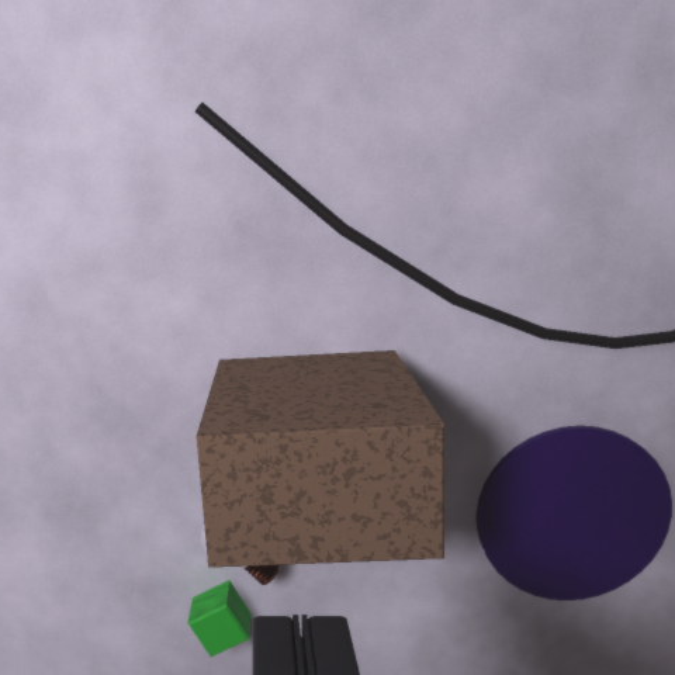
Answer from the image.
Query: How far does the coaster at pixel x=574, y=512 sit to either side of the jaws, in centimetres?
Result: About 14.7cm to the right, I think.
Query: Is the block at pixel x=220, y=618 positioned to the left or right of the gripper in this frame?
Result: My answer: left.
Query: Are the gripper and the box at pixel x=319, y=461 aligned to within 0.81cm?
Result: Nope
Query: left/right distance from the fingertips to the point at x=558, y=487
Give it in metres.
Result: 0.138m to the right, roughly.
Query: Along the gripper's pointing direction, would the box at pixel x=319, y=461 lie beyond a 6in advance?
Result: Nope
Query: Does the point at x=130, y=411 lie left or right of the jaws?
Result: My answer: left.
